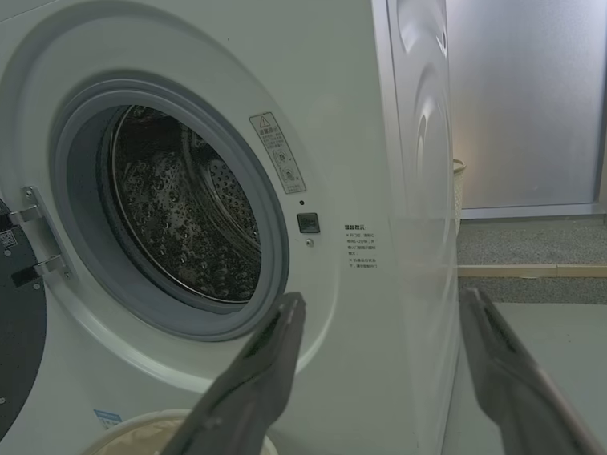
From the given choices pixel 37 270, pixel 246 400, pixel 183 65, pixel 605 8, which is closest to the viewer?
pixel 246 400

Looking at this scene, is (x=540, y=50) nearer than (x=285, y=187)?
No

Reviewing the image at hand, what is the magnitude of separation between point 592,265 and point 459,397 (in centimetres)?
51.1

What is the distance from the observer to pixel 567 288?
926 millimetres

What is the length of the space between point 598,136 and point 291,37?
116.0 centimetres

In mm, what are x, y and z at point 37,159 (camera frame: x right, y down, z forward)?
(-329, -85, 561)

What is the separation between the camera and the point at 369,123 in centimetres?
33.9

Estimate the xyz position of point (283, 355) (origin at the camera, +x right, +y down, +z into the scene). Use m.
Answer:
(-0.004, 0.028, 0.089)

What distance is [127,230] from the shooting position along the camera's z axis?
63.8 cm

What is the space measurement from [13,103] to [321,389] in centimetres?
50.0

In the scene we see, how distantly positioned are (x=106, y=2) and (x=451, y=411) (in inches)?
31.07

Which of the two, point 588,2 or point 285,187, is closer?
point 285,187

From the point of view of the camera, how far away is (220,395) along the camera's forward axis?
77 millimetres

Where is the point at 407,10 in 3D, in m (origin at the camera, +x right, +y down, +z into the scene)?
(0.106, -0.223, 0.401)

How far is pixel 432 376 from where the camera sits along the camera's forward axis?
0.535m

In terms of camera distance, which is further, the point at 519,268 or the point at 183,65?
the point at 519,268

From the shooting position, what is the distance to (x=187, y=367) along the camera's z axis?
23.75 inches

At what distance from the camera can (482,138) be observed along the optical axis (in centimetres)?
121.4

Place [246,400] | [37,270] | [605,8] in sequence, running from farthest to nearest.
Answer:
[605,8] → [37,270] → [246,400]

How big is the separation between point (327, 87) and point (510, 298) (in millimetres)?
906

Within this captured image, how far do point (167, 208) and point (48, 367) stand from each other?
383mm

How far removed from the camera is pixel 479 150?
1.229 meters

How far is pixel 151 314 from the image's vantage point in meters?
0.595
